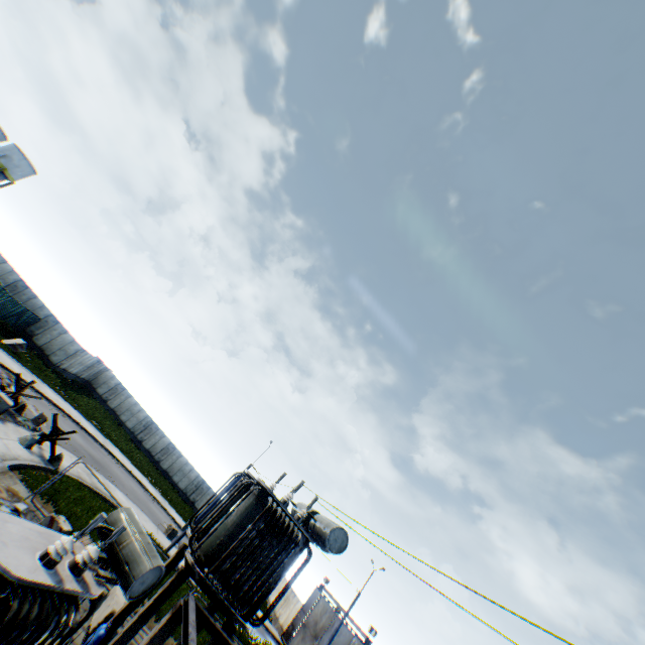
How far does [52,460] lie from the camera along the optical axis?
17266mm

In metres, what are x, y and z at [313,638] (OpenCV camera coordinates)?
(-0.81, 29.85, 30.47)

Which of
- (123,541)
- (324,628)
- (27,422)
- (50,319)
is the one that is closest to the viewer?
(123,541)

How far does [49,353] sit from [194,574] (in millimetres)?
34056

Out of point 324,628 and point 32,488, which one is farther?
point 324,628

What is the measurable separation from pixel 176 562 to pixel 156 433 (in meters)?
39.0

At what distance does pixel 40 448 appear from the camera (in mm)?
17422

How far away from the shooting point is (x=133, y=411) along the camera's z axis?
4491 cm

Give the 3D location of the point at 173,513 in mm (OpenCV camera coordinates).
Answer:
(-15254, 19598, 33094)

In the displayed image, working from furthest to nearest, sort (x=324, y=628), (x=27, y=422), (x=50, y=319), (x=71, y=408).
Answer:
(x=50, y=319), (x=324, y=628), (x=71, y=408), (x=27, y=422)

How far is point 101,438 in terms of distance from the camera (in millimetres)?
30078

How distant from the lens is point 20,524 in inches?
228

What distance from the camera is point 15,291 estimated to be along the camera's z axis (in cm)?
3375

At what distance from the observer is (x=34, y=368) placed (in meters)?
28.9

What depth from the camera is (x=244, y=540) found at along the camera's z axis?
32.4 feet

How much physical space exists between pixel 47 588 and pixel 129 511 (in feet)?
8.20

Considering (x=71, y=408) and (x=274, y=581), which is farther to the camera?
(x=71, y=408)

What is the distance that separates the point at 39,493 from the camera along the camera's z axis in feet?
42.7

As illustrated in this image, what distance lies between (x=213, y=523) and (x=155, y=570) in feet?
16.8

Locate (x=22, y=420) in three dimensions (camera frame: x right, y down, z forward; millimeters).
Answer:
(-17374, 5694, 18688)

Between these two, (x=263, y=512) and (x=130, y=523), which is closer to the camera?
(x=130, y=523)

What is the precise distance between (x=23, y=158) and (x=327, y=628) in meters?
66.5

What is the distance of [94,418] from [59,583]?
113ft
